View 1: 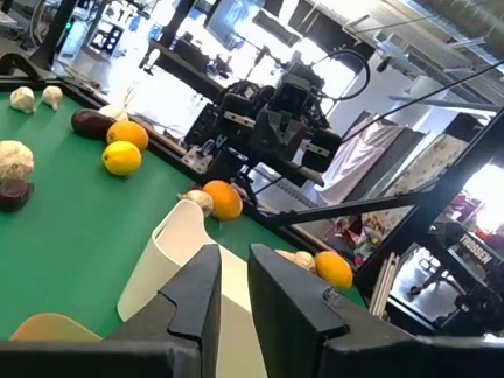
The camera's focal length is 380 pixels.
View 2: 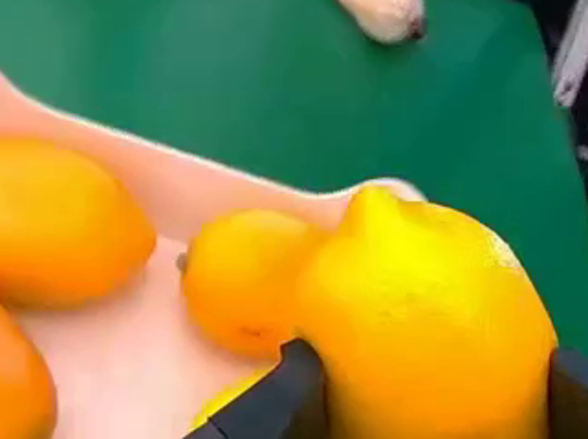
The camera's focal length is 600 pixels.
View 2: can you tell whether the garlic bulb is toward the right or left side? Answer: right
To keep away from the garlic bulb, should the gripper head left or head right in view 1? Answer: right
